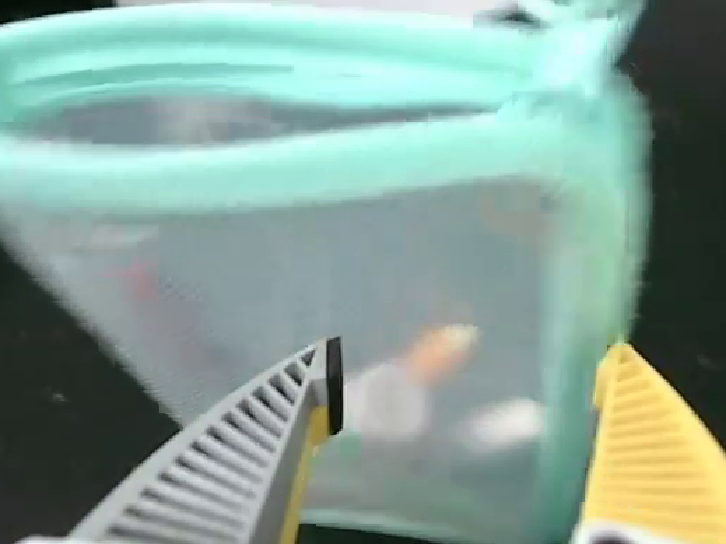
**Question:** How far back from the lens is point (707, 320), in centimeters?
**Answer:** approx. 32.4 cm

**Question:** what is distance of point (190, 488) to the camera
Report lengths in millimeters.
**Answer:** approx. 94 mm

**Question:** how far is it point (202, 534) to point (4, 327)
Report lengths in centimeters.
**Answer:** approx. 34.4 cm

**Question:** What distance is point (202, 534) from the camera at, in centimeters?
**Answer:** approx. 8.5 cm

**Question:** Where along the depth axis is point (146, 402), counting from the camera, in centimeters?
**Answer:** approx. 32.5 cm

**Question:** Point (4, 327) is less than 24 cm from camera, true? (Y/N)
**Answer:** N

